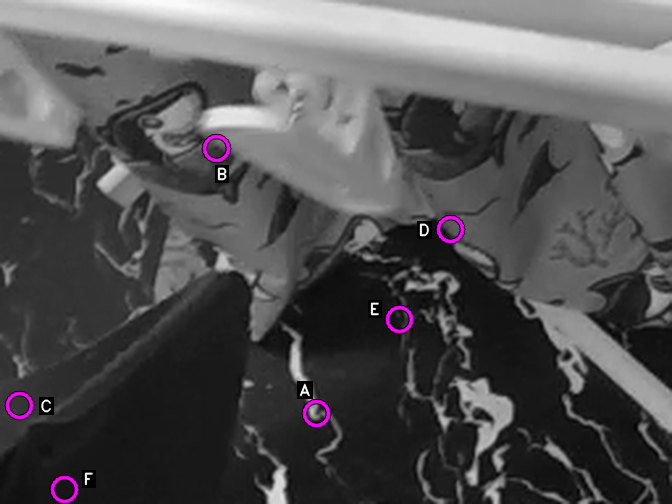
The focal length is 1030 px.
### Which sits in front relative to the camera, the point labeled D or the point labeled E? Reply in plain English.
The point labeled D is closer.

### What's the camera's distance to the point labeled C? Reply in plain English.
That's 0.103 m.

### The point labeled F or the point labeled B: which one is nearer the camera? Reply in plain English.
The point labeled F, by the look of it.

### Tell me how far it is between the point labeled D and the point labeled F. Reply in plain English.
Roughly 0.359 m in a straight line.

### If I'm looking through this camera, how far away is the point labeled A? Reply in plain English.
Roughly 0.605 m.

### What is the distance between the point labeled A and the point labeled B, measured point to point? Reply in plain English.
Straight line: 0.212 m.

